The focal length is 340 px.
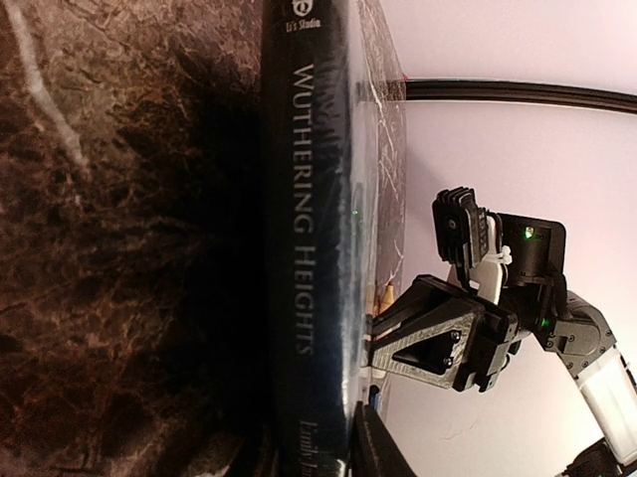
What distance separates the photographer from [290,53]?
0.06 metres

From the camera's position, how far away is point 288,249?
0.06 metres

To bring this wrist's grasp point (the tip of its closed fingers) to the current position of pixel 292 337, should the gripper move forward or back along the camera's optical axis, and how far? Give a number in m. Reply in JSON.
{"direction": "back", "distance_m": 0.029}

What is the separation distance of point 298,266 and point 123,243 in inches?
1.45

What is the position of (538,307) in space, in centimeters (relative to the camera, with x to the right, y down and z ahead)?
(21.9, 6.5, 27.1)

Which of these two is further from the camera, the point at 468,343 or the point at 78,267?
the point at 468,343

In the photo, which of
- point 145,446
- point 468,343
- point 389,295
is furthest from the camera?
point 389,295

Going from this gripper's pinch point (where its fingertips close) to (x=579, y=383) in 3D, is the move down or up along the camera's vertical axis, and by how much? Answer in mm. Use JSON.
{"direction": "down", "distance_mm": 87}

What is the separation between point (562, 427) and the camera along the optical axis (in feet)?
1.53

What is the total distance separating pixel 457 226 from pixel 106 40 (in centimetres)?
22.6

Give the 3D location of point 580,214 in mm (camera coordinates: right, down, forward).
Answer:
(499, -47, 491)

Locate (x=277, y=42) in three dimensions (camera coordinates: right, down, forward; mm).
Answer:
(-6, -37, 57)

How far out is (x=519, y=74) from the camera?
19.26 inches

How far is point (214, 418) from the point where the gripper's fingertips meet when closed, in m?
0.03

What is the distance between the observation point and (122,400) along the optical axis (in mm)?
62

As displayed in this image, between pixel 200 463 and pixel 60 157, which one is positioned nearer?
pixel 60 157

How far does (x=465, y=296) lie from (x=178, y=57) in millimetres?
242

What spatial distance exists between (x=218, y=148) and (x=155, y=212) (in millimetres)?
30

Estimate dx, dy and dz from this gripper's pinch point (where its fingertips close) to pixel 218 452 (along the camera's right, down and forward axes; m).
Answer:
(-0.033, 0.016, 0.003)

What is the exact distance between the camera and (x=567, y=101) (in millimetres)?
491

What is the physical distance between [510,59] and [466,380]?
0.52 metres

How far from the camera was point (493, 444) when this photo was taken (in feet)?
1.70

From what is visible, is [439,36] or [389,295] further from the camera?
[439,36]

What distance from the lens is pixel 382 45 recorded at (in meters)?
0.32

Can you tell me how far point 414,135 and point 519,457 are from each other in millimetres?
680

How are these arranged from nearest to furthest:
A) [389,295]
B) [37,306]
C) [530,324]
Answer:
[37,306]
[530,324]
[389,295]

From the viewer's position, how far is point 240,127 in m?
0.10
